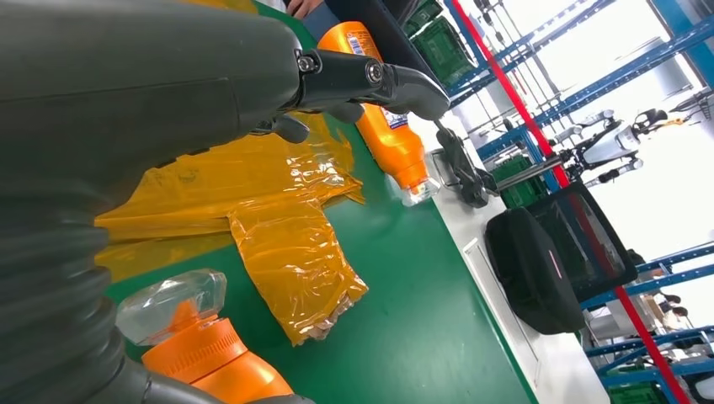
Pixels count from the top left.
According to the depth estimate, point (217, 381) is one hundred eighty-one millimetres from the camera.
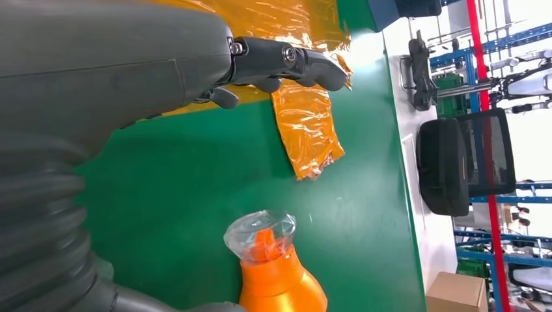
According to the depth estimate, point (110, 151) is one hundred seventy-six millimetres from the camera.
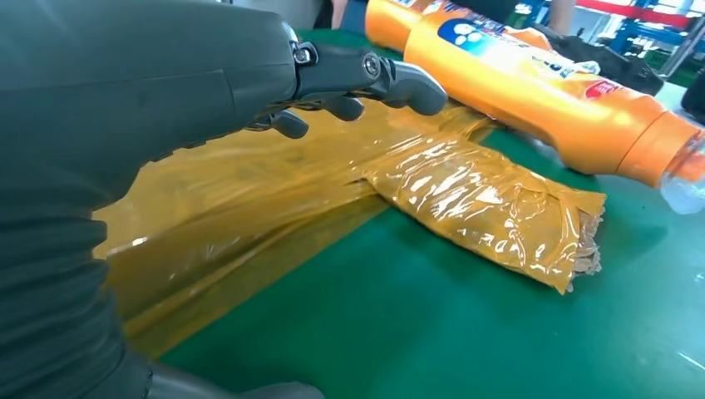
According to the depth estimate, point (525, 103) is two hundred eighty-three millimetres from the camera.
